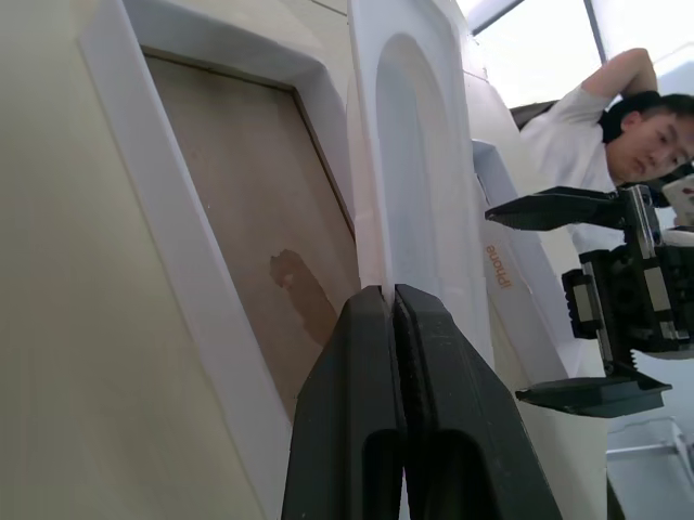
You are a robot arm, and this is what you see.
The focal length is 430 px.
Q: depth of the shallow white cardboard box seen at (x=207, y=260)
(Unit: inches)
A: Somewhere near 4.6 in.
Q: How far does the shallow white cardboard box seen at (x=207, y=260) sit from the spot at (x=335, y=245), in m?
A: Best guess: 0.075 m.
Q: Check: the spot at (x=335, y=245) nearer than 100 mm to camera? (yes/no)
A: no
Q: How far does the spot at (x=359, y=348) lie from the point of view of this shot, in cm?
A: Around 6.9 cm.
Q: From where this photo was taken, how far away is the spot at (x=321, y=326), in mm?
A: Roughly 158 mm.
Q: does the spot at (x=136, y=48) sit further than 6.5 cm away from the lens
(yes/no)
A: yes
